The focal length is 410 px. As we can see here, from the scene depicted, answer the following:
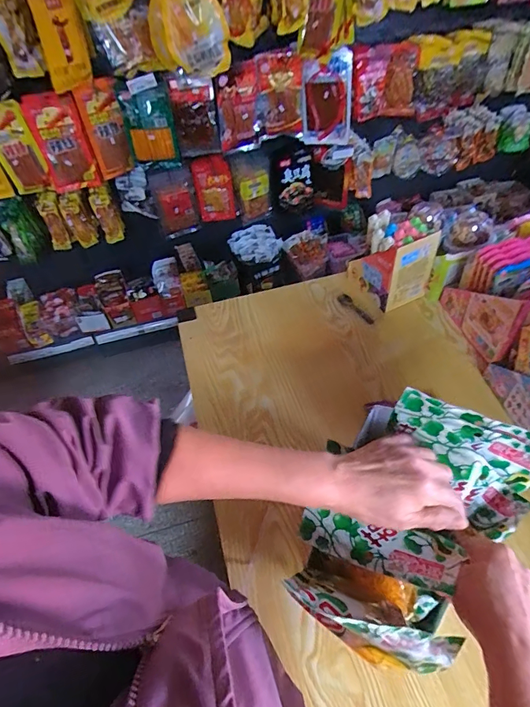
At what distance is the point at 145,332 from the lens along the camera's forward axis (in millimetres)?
1969

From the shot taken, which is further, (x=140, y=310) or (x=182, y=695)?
(x=140, y=310)

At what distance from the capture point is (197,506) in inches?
22.73

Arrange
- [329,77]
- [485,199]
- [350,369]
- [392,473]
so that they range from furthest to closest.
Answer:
1. [485,199]
2. [329,77]
3. [350,369]
4. [392,473]

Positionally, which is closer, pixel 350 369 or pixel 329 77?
pixel 350 369

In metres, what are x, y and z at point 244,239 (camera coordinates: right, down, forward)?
(-0.089, -0.511, 1.899)

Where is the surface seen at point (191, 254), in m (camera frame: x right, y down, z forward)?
(-0.336, -0.450, 1.931)

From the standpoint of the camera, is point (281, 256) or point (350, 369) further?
point (281, 256)

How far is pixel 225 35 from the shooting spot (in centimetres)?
139.8

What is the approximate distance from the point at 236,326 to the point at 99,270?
1.276 metres

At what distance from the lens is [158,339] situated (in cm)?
201.8

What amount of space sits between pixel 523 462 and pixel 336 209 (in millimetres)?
1764

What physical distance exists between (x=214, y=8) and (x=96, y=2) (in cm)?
36.6

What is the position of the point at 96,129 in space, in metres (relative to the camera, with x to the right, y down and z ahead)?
(-0.608, -0.806, 1.564)

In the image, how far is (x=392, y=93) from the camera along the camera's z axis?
165.1 cm

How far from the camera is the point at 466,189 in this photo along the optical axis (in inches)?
86.73

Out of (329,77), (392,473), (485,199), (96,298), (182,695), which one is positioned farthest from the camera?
(485,199)

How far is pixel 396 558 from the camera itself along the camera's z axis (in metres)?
0.384

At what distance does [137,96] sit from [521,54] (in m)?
1.518

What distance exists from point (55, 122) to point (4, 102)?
0.459ft

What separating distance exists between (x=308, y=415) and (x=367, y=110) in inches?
55.37

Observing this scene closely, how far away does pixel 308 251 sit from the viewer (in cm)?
201.0

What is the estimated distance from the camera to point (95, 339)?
6.277 ft
